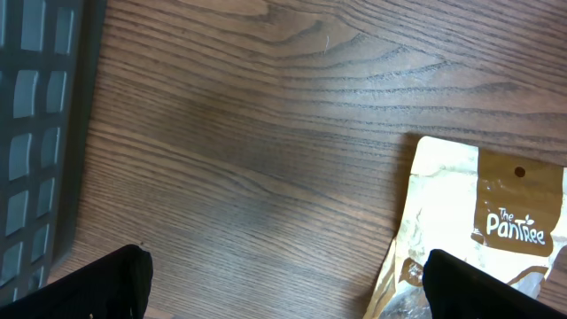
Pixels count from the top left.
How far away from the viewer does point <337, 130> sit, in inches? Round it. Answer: 9 inches
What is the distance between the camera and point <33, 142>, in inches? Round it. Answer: 7 inches
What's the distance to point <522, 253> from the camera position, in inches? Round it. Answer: 8 inches
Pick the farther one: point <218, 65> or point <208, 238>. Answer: point <208, 238>
